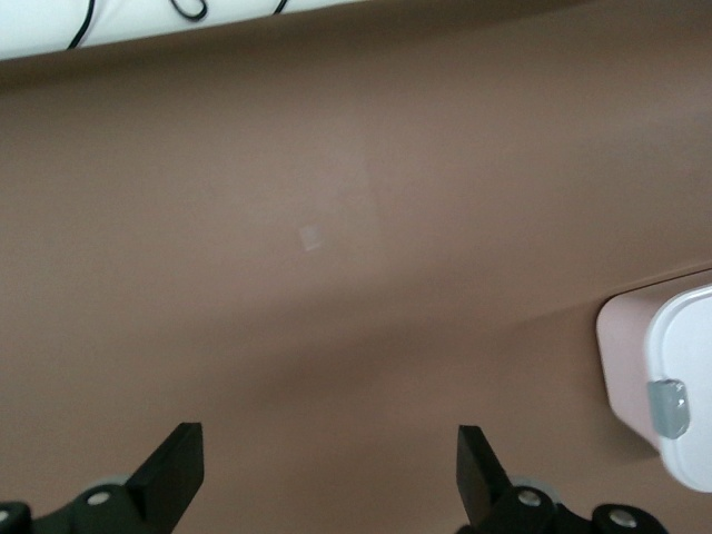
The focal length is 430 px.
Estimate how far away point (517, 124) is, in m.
0.567
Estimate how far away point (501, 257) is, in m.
0.583
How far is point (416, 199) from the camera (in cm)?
56.5
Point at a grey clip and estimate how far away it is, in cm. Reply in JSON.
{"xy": [669, 394], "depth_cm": 47.3}
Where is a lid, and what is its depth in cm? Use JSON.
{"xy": [679, 342], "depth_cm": 47.0}
